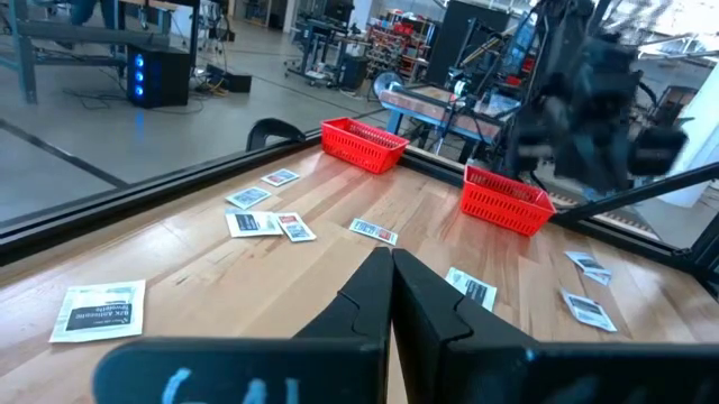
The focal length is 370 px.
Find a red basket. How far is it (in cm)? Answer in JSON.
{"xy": [355, 141], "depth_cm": 66.0}
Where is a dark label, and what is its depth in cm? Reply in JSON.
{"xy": [114, 314], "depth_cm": 25.9}
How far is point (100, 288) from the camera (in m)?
0.277
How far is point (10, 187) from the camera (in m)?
1.542
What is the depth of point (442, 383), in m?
0.061
